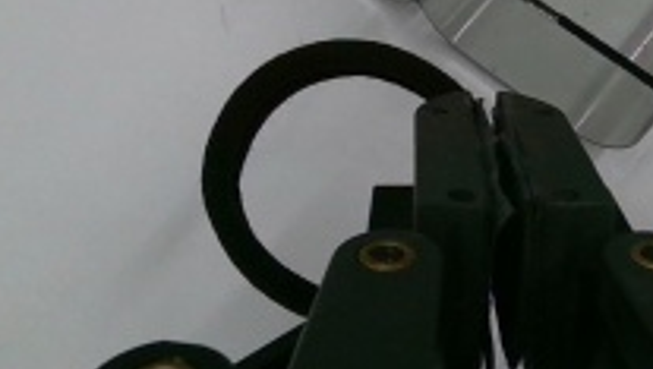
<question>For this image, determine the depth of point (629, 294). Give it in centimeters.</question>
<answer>6.5 centimeters</answer>
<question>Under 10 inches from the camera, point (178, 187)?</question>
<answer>Yes</answer>
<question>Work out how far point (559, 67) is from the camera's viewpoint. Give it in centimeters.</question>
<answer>13.0 centimeters</answer>
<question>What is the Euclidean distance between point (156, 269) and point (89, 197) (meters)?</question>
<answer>0.025 meters</answer>
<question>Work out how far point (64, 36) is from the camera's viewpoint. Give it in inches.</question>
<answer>7.4 inches</answer>
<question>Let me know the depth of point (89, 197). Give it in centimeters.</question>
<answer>17.3 centimeters</answer>
